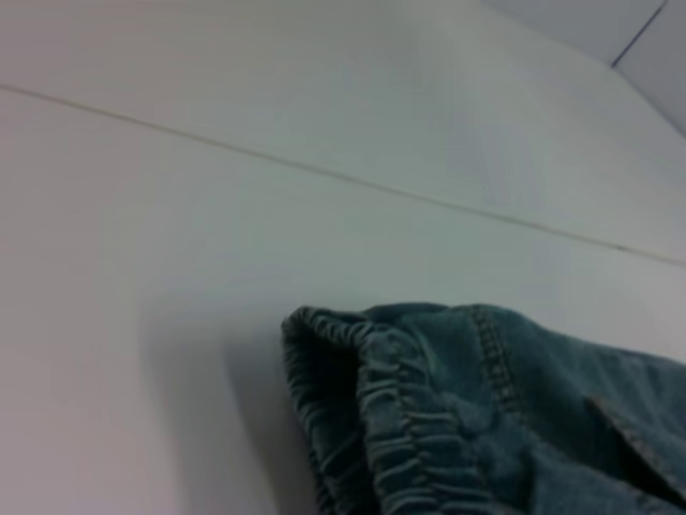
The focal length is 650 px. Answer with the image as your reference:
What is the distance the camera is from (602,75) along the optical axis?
3.389ft

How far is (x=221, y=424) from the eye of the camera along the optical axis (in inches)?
9.36

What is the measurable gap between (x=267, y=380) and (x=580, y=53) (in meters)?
1.000

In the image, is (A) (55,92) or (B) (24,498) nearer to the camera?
(B) (24,498)

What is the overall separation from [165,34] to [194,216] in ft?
0.574

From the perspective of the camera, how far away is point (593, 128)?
781 millimetres

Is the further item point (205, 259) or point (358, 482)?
point (205, 259)

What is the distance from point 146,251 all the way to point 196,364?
0.197 ft

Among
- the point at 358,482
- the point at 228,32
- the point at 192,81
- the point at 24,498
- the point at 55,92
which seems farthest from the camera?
the point at 228,32

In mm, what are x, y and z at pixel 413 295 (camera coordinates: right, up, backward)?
(42, -19, -354)

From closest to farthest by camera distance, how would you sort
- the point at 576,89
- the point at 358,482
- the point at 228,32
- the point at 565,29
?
the point at 358,482
the point at 228,32
the point at 576,89
the point at 565,29

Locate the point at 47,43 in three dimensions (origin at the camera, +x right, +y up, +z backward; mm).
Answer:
(-155, 118, -356)

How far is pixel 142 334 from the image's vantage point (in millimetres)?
249

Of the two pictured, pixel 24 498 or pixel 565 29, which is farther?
pixel 565 29

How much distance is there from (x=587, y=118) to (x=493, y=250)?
0.449 metres

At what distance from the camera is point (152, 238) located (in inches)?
11.36

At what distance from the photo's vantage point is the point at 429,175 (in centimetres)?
47.2

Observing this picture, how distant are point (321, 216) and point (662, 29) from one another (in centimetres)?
95.6

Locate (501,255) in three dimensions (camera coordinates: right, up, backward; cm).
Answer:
(11.1, 0.3, -43.8)

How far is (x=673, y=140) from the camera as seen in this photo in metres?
0.943

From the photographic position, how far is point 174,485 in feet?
0.698

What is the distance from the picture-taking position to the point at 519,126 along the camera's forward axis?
2.139 feet

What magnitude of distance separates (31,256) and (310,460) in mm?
130
